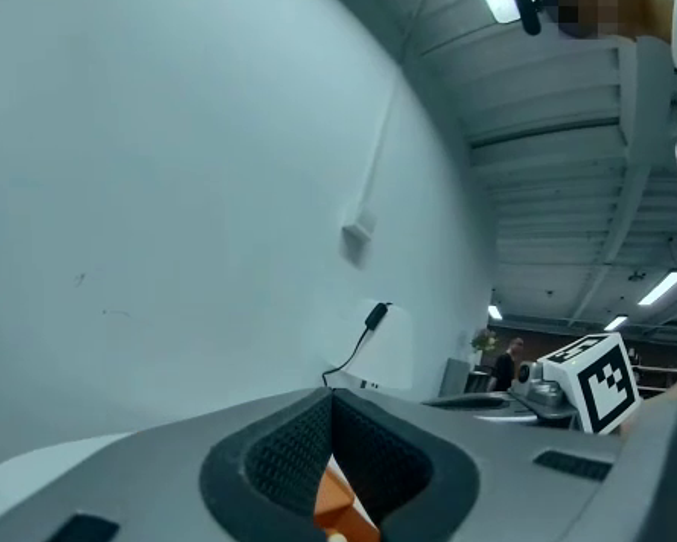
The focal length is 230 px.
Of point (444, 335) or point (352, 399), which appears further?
point (444, 335)

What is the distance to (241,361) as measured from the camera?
438 millimetres

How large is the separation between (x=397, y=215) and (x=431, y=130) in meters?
0.632

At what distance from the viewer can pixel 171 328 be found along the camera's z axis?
13.65 inches

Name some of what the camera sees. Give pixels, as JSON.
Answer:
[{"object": "box", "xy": [340, 506]}]

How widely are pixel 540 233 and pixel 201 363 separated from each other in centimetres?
326.8

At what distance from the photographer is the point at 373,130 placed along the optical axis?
28.41 inches

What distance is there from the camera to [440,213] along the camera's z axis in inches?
43.06

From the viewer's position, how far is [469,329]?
5.045ft

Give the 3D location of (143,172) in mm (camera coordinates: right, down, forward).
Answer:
(-334, -172, 305)

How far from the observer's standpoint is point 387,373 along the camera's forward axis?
0.441m

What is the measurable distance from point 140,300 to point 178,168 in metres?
0.246

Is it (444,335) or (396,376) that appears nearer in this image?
(396,376)

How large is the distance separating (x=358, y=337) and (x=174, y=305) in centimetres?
36.3

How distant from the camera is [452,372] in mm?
1199

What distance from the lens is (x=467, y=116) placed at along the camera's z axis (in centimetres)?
134.3

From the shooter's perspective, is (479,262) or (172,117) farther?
(479,262)

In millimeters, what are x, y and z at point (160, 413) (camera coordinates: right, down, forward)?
(-330, 267, 319)
